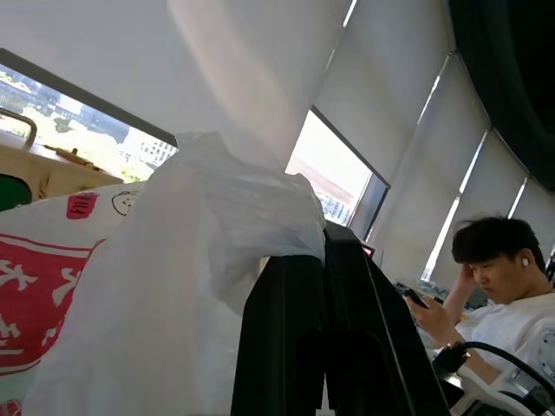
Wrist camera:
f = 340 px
Along the viewing direction, how far away is the seated person at [503, 277]? about 91.8 cm
I want to know how far the surface at [207, 194] is from the camera. about 9.6 cm
What depth does the camera see the surface at [182, 41] at? about 108.2 cm
Compare the surface at [12, 191] with the surface at [325, 294]: which one is closer to the camera? the surface at [325, 294]
Need depth of the surface at [131, 61] from the camera. about 100.4 cm
What's the distance to the surface at [411, 338] from the camera position? about 6.1 cm
